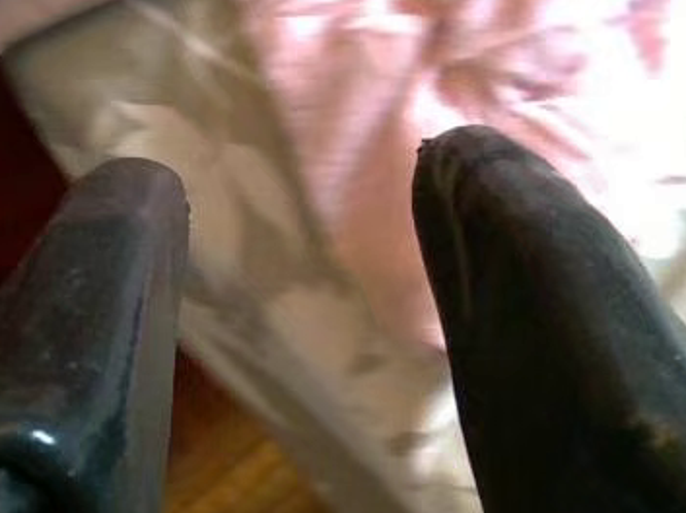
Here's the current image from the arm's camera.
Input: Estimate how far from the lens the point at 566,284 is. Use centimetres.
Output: Roughly 6.5 cm.
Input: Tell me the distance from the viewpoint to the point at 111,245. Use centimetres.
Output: Roughly 6.7 cm.
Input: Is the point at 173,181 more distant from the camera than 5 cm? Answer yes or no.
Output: Yes.
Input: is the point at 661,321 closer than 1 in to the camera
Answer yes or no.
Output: No.
